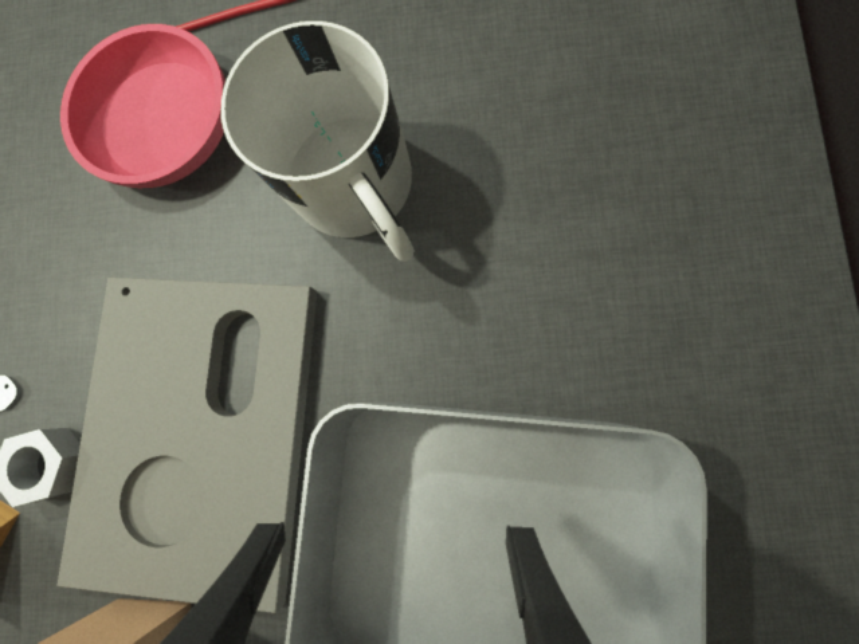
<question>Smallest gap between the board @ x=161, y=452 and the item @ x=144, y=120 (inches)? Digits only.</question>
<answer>2.2</answer>
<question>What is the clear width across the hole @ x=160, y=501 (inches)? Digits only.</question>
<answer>2.0</answer>
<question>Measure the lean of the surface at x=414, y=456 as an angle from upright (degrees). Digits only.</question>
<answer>90</answer>
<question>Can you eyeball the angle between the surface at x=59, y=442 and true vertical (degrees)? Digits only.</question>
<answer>1</answer>
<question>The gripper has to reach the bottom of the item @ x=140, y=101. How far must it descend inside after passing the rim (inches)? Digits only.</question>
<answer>0.8</answer>
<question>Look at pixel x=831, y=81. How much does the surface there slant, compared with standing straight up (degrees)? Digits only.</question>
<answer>0</answer>
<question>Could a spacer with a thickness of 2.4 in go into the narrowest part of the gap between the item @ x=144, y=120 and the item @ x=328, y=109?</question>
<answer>No.</answer>
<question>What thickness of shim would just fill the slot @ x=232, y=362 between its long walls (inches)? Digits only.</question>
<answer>1.1</answer>
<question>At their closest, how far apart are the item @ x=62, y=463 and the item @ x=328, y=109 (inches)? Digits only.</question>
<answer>7.6</answer>
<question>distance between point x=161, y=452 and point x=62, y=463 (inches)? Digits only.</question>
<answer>2.3</answer>
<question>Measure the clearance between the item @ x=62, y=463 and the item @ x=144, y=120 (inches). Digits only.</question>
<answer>6.0</answer>
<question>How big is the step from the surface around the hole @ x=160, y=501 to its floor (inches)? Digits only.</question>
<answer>0.2</answer>
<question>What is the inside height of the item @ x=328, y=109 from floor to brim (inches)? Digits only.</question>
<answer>3.1</answer>
